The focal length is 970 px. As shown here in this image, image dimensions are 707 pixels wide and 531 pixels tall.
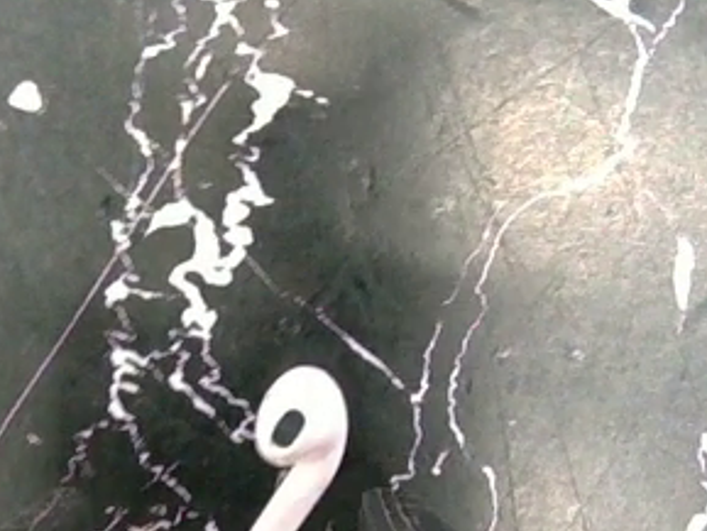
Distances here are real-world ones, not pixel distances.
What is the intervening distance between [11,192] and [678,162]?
10.1 cm

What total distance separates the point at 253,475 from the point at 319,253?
1.49 inches

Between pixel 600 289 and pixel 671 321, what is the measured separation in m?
0.012

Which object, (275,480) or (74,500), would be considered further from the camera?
(275,480)

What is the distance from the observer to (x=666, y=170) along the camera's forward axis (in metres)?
0.148

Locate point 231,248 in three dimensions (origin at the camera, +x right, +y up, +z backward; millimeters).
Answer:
(-19, 2, -150)

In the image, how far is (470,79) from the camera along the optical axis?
146 millimetres

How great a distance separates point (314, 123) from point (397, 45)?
0.053 feet

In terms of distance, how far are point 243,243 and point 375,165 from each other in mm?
23

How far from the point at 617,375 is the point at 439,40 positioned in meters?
0.057

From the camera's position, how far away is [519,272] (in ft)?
0.491

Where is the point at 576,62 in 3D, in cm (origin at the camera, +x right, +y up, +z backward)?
(3.2, 2.9, -14.6)

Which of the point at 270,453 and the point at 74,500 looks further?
the point at 270,453

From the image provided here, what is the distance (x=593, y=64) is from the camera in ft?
0.479

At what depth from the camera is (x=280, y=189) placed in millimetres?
148

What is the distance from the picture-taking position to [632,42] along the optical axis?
14.6cm

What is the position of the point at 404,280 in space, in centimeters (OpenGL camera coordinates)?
(0.8, -0.3, -15.0)

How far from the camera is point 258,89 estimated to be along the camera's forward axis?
0.147m

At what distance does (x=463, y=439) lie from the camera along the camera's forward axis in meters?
0.153

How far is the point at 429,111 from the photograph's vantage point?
0.147m
